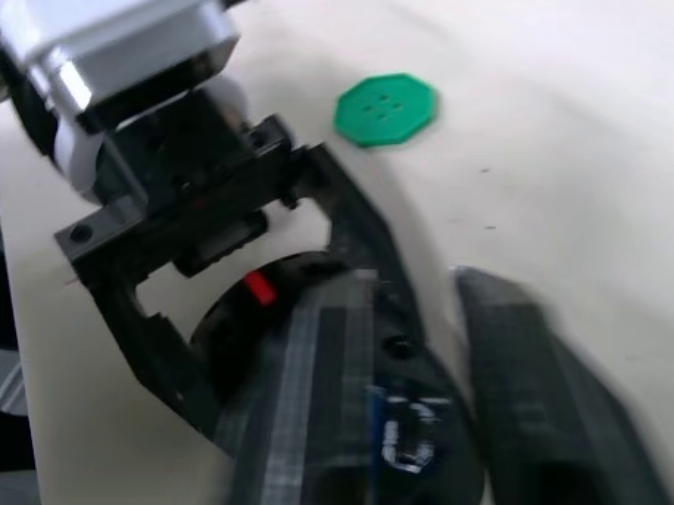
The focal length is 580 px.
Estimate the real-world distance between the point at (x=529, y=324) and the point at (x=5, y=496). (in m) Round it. Roughly 0.37 m.
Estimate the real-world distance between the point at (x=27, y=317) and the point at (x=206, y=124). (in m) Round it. Roughly 0.13 m.
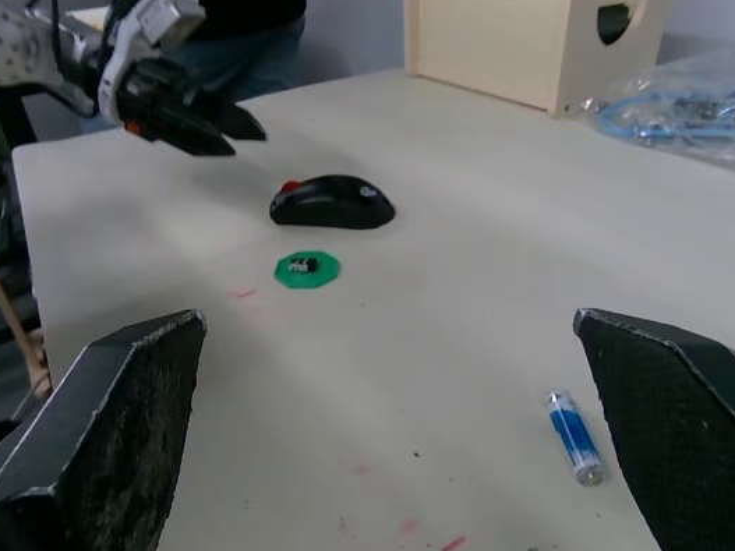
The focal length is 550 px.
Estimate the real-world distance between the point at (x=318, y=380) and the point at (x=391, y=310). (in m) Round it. Roughly 0.08 m.
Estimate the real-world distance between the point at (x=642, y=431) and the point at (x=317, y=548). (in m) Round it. Roughly 0.17 m.
